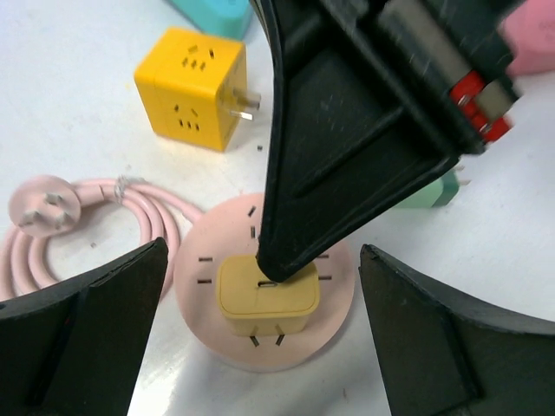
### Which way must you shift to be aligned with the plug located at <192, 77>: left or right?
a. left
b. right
a. left

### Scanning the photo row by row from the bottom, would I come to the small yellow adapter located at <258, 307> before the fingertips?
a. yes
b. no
a. yes

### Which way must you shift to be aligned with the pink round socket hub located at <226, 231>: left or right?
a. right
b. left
b. left

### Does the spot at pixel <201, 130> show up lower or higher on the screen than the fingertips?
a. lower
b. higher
b. higher

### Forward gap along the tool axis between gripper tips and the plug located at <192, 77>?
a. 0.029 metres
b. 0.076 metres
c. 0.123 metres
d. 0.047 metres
c. 0.123 metres

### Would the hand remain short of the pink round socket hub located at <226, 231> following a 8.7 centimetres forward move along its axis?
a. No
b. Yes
a. No

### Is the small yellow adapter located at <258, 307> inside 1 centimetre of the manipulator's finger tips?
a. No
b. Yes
a. No

